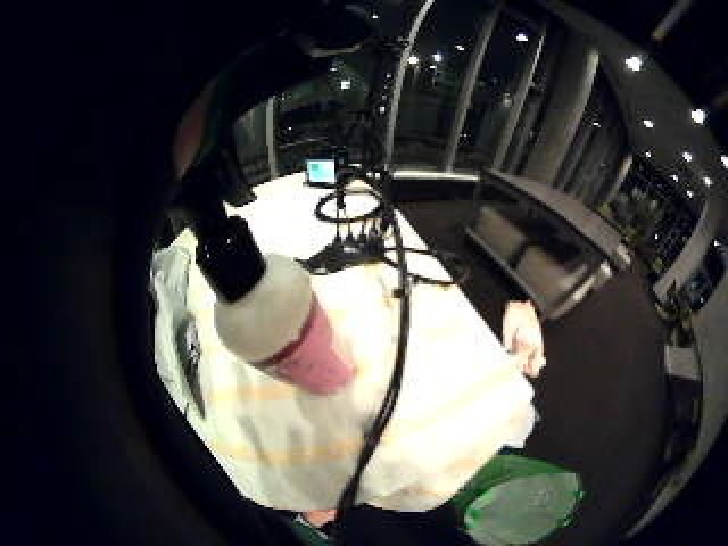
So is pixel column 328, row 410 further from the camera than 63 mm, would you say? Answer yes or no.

Yes

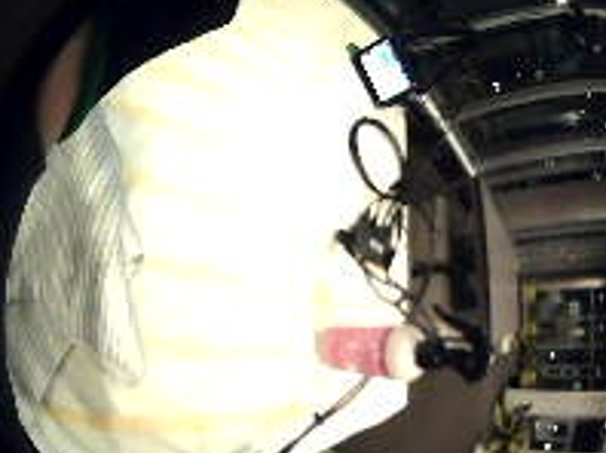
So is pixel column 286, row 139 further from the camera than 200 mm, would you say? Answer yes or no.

Yes

